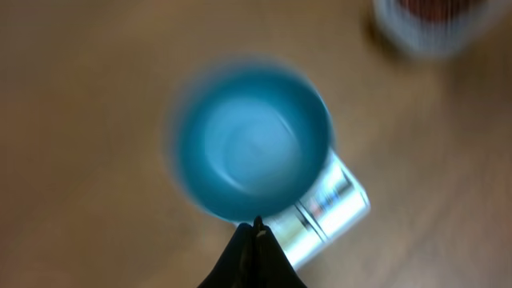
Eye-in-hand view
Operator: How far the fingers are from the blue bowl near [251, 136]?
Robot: 249 millimeters
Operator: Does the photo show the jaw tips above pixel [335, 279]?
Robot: yes
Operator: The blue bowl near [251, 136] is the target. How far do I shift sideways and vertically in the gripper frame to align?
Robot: left 7 millimeters / down 68 millimeters
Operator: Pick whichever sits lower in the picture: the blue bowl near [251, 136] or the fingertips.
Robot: the fingertips
